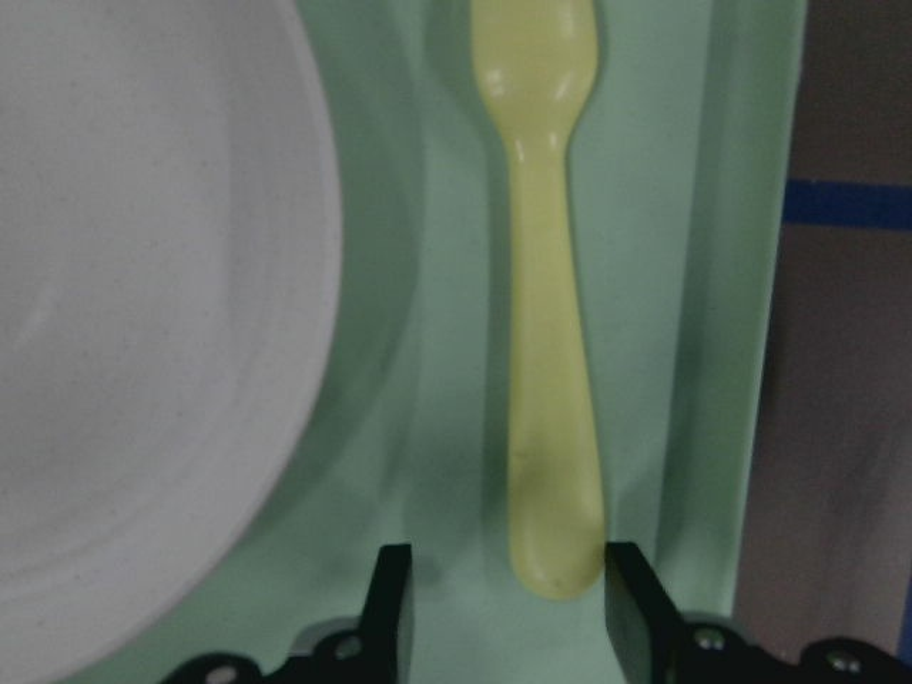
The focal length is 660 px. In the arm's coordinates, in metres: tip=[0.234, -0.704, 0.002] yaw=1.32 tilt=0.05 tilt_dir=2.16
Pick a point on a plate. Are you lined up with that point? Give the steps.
Plate: pixel (173, 231)
Where the gripper would land: (506, 573)
Gap right in the picture ≈ -0.074 m
Gap up in the picture ≈ 0.086 m
Picture right, in the arm's axes = (cos(yaw), sin(yaw)) = (cos(1.32), sin(1.32)) = (0.248, 0.969)
Picture up, in the arm's axes = (-sin(yaw), cos(yaw)) = (-0.969, 0.248)
Move = gap right * picture right + gap up * picture up = -0.074 * (0.248, 0.969) + 0.086 * (-0.969, 0.248) = (-0.102, -0.050) m
Goal = tip + move = (0.234, -0.704) + (-0.102, -0.050) = (0.132, -0.754) m
Distance to move = sqrt((-0.102)^2 + (-0.050)^2) = 0.114 m
Lined up (within 0.02 m)? 0.114 >= 0.02, so no
